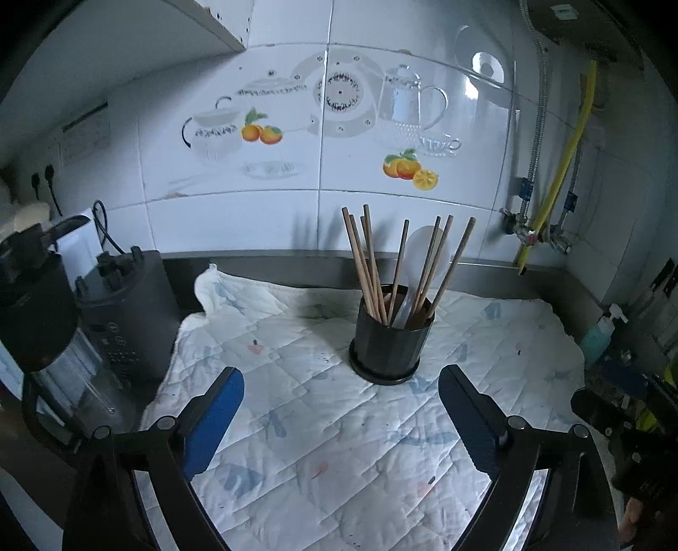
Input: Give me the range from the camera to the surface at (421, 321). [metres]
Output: ~0.355 m
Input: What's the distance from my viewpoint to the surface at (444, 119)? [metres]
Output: ~0.331 m
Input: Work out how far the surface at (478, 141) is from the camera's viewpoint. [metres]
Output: ~0.350 m
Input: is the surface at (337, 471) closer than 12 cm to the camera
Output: Nope
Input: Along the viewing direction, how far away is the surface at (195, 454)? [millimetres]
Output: ~62 mm
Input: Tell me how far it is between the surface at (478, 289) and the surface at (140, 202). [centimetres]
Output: ~70.1 cm
